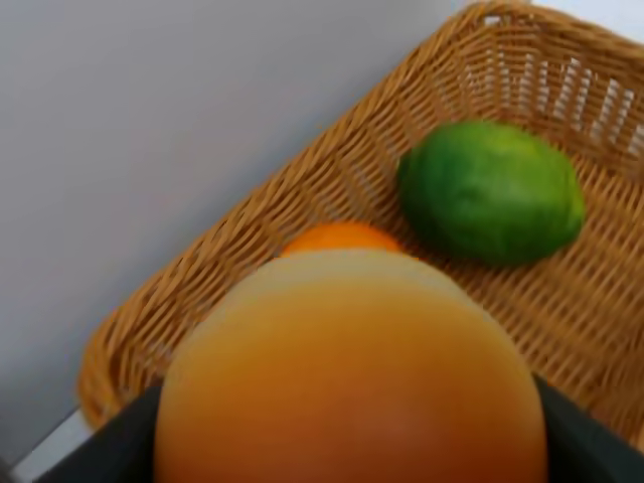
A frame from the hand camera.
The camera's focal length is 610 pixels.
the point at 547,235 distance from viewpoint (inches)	10
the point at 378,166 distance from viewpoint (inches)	12
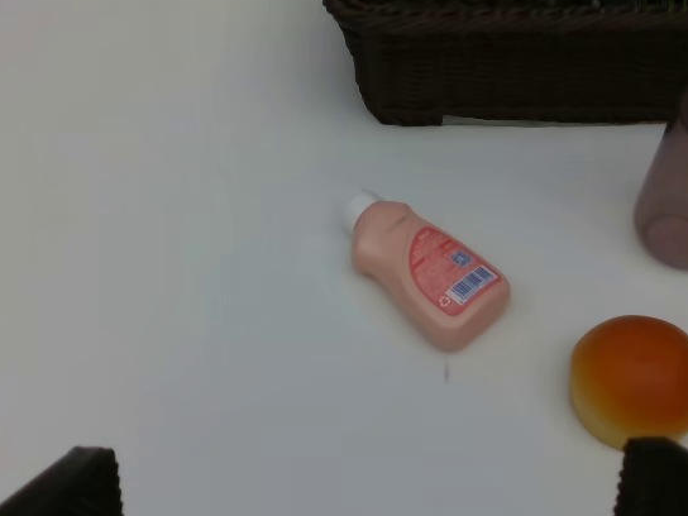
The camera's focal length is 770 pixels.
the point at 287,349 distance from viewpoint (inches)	17
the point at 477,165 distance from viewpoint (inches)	20
